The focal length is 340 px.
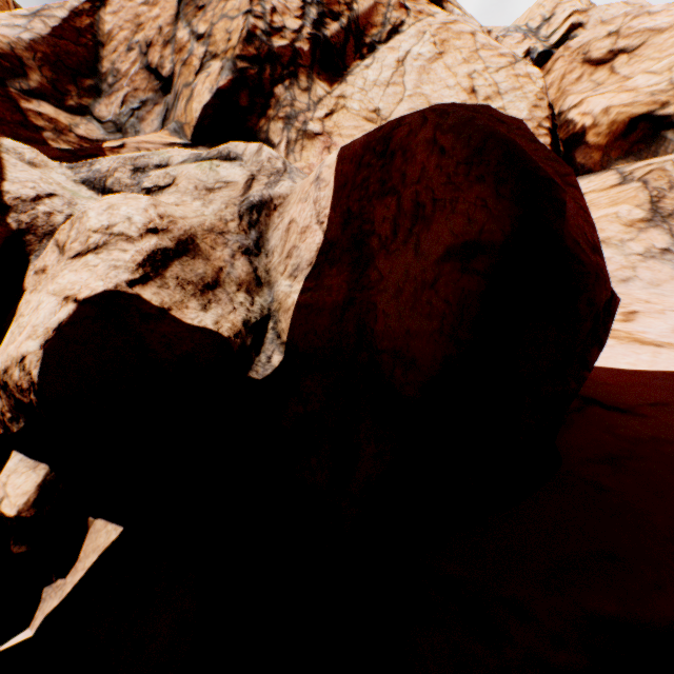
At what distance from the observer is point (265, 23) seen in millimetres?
13867

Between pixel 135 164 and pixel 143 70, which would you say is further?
pixel 143 70

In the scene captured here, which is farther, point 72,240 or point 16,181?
point 16,181

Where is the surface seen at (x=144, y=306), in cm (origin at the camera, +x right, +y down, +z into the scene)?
(-209, -33, 367)

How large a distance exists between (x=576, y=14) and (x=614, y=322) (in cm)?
2317

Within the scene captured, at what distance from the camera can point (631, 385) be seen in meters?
4.12

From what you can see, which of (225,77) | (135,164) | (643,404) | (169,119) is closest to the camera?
(643,404)

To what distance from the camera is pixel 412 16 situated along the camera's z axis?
16938mm

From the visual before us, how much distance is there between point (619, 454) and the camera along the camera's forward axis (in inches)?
127

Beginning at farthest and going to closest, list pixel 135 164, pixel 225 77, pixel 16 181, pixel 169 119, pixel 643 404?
pixel 169 119 > pixel 225 77 > pixel 135 164 > pixel 16 181 > pixel 643 404

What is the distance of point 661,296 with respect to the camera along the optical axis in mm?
7090

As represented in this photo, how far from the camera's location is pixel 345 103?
14922mm

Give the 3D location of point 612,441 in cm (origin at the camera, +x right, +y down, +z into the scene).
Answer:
(276, 105, 338)

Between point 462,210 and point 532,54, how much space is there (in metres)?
23.7

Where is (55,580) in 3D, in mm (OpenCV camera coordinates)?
(-3487, 3018, 4172)

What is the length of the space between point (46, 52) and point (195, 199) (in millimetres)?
18749

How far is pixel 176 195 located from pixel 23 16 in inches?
799

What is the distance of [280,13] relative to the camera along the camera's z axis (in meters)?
14.4

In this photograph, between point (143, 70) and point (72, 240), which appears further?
point (143, 70)

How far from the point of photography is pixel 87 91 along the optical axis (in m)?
16.6

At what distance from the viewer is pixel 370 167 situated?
3840 mm

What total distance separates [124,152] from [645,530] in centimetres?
1491

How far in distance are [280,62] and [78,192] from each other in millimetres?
11143
